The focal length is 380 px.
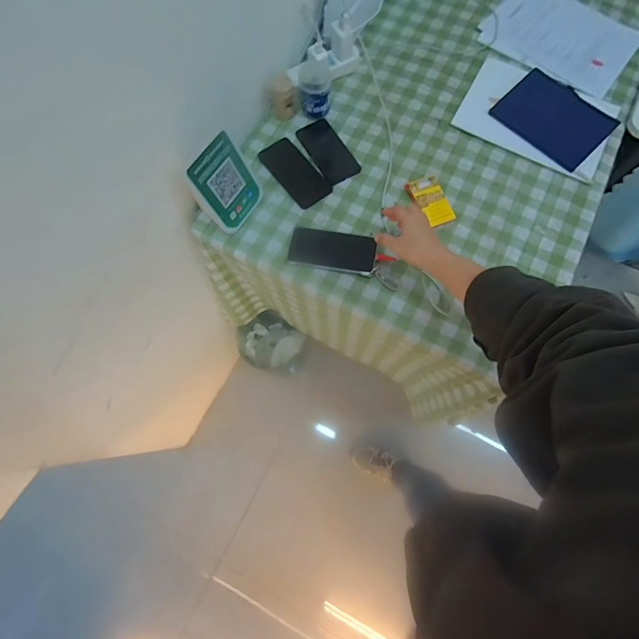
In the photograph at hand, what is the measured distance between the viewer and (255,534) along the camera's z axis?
4.384ft

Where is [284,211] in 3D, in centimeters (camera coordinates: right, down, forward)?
(-6.6, -20.4, 70.8)

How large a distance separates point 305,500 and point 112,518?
65.7 centimetres

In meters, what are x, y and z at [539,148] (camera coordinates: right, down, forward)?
(0.430, -0.333, 0.724)

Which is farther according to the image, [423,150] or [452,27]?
[452,27]

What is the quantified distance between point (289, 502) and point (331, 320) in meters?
0.958

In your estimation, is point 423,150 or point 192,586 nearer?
point 423,150

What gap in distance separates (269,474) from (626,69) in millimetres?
1565

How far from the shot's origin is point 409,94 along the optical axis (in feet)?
2.586

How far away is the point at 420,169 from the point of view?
740 mm

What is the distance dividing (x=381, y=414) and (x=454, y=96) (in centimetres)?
114.0

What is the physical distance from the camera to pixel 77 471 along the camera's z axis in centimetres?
115.6

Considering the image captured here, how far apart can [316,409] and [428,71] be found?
4.020ft

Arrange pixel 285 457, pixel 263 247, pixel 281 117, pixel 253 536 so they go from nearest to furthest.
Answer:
pixel 263 247, pixel 281 117, pixel 253 536, pixel 285 457

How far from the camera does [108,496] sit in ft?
3.980

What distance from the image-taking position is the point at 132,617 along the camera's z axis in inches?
44.67

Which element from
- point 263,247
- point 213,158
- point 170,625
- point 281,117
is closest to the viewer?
point 213,158

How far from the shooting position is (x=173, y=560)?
47.75 inches

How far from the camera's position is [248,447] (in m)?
1.470

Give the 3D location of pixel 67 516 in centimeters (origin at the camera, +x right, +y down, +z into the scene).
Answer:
(-76.3, 59.7, 115.4)

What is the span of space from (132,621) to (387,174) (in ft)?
4.688

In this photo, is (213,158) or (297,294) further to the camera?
(297,294)

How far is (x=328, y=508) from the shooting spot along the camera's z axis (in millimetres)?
1459
